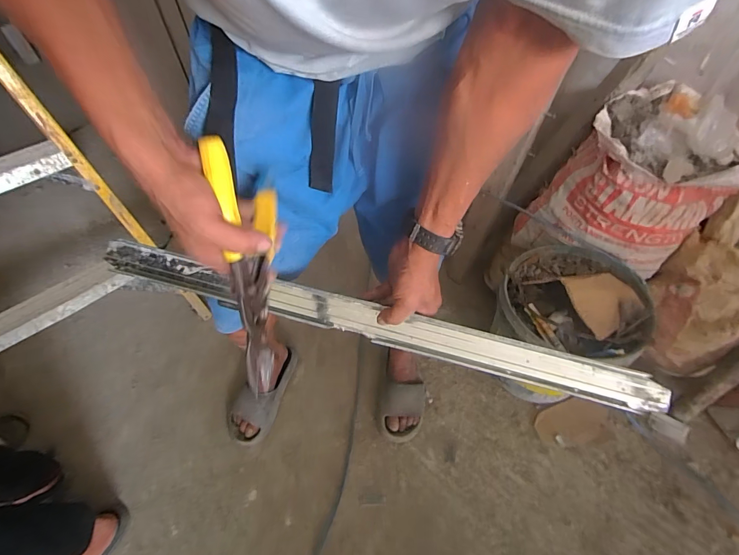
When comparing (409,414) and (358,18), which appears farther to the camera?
(409,414)

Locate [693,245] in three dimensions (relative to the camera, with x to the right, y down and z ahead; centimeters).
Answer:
(73.2, -7.2, 80.7)

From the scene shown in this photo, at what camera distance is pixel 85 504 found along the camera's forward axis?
2.583 ft

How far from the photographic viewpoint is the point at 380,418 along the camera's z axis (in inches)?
37.14

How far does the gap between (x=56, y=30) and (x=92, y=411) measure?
1.08 metres

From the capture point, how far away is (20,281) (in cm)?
130.4

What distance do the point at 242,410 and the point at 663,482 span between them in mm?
1046

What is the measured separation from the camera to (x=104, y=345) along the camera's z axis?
1.13 metres

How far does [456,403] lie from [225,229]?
85.5cm

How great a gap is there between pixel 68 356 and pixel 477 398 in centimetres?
124.9

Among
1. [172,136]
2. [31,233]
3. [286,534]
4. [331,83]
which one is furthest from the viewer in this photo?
[31,233]

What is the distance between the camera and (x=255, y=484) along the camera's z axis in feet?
2.89

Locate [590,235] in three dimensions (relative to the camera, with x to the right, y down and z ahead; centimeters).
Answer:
(51.1, -9.6, 82.4)

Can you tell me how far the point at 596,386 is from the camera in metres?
0.46

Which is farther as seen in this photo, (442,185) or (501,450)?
(501,450)

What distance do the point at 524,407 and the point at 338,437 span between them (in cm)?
50.0

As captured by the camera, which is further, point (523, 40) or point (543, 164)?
point (543, 164)

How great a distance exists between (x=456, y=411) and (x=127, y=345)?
1.02 metres

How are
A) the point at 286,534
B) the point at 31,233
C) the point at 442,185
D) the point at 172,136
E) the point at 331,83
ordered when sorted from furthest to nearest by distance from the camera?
the point at 31,233 → the point at 286,534 → the point at 331,83 → the point at 442,185 → the point at 172,136

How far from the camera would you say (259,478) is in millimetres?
889

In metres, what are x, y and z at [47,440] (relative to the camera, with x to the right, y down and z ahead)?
(-0.859, 0.436, 0.955)

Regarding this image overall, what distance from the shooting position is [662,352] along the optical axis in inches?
36.33

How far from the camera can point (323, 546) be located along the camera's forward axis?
0.77m
